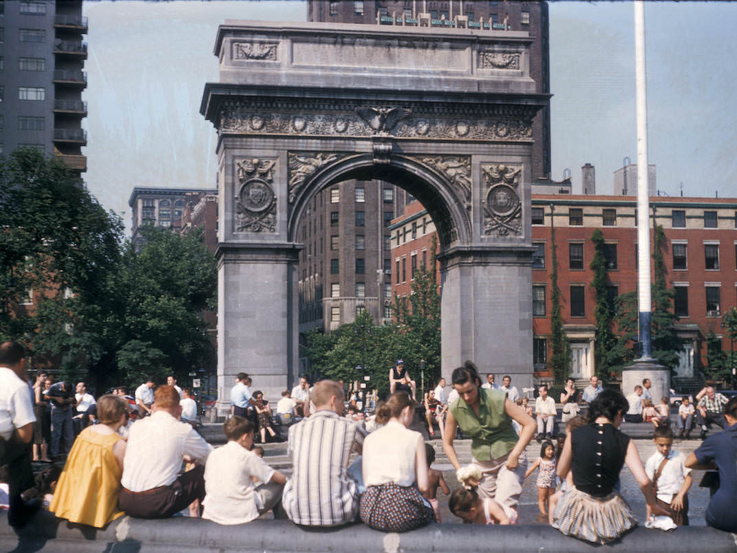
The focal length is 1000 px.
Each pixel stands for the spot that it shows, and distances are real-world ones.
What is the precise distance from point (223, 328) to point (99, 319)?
36.2 meters

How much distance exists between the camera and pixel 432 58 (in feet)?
114

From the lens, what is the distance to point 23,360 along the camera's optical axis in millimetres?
10573

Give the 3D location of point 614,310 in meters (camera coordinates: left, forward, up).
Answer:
(-17.36, 70.12, -2.38)

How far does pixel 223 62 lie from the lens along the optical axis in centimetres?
3343

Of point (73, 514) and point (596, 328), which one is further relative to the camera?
point (596, 328)

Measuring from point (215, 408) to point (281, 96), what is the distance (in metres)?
10.6

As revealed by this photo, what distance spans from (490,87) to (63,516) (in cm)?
2725

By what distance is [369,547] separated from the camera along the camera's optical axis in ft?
30.2

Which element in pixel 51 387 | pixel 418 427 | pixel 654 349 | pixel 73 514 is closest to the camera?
pixel 73 514

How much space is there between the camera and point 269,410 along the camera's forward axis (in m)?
27.9

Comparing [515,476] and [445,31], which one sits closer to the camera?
[515,476]

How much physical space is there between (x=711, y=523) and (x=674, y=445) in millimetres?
18518

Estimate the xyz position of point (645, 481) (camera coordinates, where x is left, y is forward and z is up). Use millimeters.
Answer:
(-2401, 8637, -1774)

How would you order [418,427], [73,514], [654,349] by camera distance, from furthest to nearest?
[654,349] → [418,427] → [73,514]

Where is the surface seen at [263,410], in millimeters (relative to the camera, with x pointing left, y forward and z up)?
(2869, 27238, -3657)

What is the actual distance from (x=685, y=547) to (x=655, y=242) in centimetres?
6344

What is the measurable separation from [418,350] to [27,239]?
27.4 meters

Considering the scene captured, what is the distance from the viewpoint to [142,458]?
978cm

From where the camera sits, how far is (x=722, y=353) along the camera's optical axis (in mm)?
69410

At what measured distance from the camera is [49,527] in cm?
1001

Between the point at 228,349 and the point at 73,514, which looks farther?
the point at 228,349

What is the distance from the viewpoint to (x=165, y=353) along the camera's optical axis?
75.4 metres
